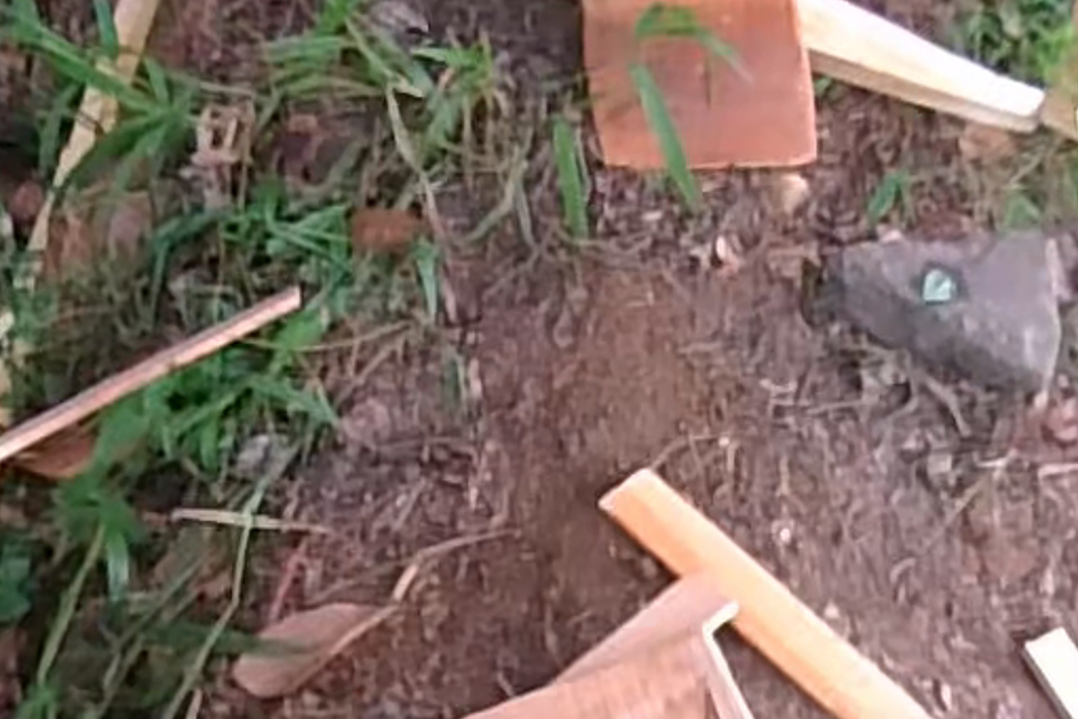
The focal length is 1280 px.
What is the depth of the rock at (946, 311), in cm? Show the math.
Endpoints: (832, 293), (1062, 293)
True span ~ 17.6 cm
Span in the image = 1062 - 832 = 230 px
Depth = focal length * true span / span in the image = 1280 * 17.6 / 230 = 97.9 cm
